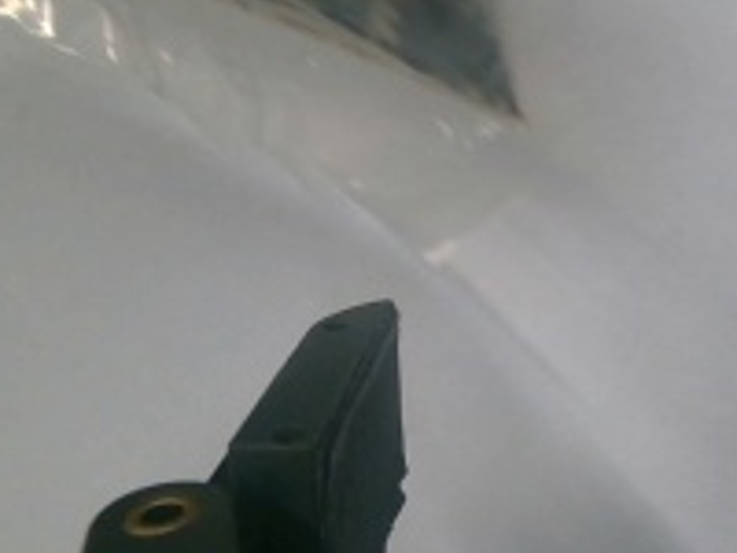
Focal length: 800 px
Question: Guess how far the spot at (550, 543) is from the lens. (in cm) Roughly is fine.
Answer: about 13 centimetres

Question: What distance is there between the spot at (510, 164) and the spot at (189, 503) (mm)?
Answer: about 123 millimetres

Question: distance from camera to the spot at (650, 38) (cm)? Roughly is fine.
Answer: about 19 centimetres

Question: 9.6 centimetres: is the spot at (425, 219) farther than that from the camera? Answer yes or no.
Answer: yes

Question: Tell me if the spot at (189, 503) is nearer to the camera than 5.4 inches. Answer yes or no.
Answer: yes

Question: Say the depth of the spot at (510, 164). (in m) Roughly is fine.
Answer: about 0.18 metres

